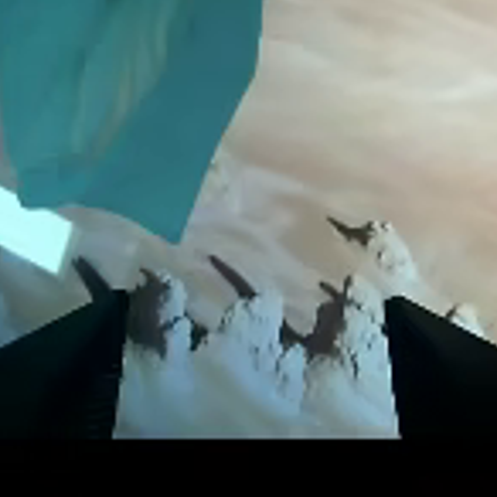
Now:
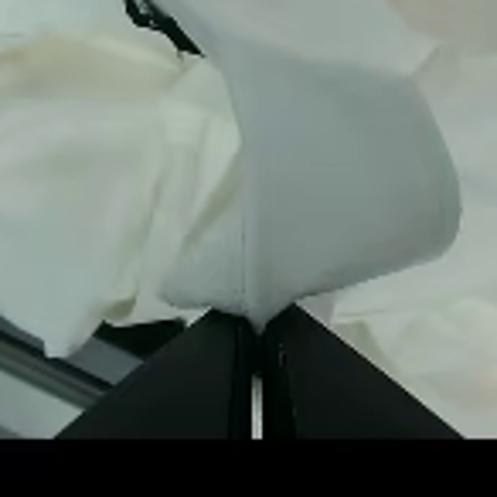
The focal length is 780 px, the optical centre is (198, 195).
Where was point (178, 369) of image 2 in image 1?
on the gripper
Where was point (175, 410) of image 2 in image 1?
on the gripper
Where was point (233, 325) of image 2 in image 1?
on the gripper
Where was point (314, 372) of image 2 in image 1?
on the gripper
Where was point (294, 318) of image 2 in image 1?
on the gripper
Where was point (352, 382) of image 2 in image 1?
on the gripper
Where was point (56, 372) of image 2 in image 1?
out of view
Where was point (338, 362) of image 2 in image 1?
on the gripper
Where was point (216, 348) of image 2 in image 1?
on the gripper
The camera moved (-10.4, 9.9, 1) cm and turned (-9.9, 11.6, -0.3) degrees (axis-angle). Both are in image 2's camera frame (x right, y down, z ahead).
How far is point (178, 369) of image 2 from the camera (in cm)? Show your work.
In image 1: it moves with the camera, so can't triangulate
Depth by eye: about 13.0 cm
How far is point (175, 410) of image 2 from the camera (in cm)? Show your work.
In image 1: it moves with the camera, so can't triangulate
Depth by eye: about 11.4 cm
